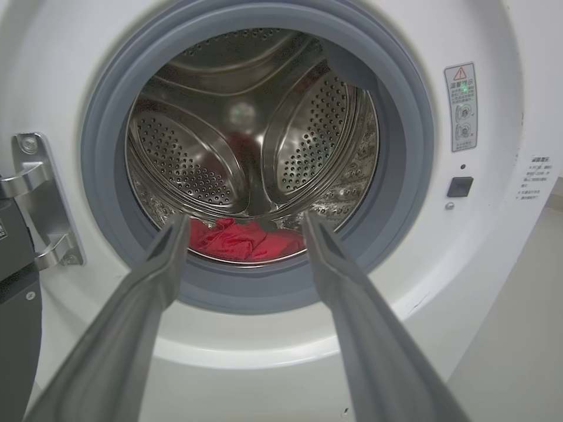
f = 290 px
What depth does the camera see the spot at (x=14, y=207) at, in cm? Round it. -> roughly 21cm
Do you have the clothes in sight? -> yep
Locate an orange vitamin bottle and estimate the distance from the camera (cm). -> I can't tell, because I don't see any orange vitamin bottle.
